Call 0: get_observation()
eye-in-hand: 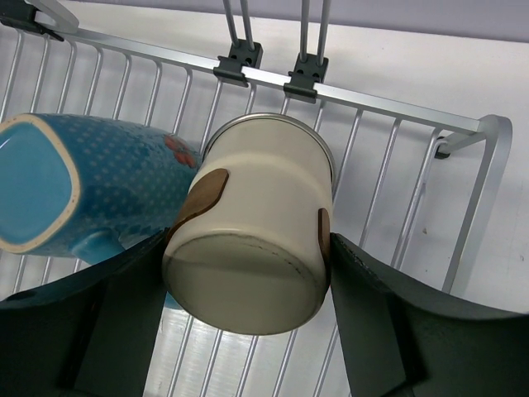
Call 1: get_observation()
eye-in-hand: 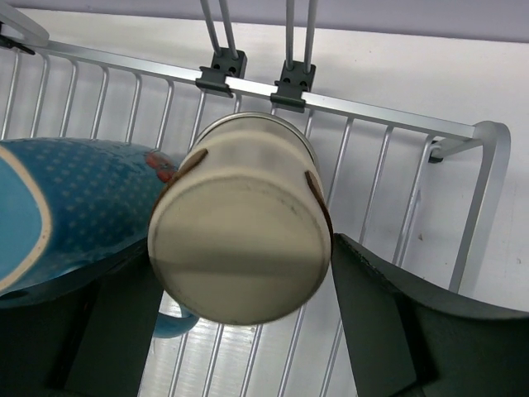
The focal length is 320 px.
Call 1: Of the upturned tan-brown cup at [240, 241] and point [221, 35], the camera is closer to the upturned tan-brown cup at [240, 241].
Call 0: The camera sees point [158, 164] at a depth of 6.5 inches.
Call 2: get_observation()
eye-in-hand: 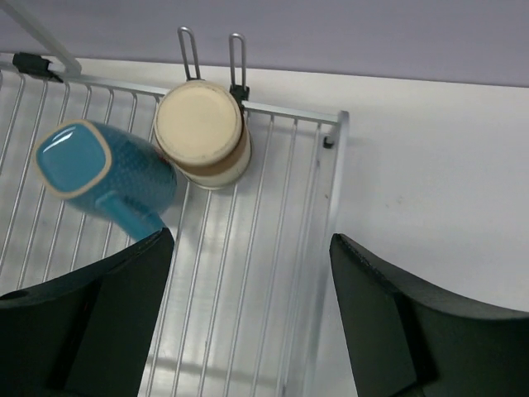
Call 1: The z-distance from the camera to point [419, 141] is 9.2 inches.
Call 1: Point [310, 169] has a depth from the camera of 5.2 inches.
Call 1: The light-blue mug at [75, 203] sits 4.7 inches from the camera.
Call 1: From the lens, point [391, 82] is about 9.3 inches away.
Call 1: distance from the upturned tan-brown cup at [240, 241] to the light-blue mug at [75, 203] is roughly 2.6 inches
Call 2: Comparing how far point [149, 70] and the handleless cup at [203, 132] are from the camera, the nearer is the handleless cup at [203, 132].
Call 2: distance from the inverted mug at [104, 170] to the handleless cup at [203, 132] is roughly 2.8 inches
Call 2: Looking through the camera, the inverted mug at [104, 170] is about 8.4 inches away.
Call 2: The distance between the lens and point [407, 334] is 2.8 inches.
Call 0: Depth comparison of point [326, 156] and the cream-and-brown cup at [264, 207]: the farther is point [326, 156].
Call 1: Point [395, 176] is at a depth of 9.3 inches.
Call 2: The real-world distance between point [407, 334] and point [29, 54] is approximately 14.3 inches.
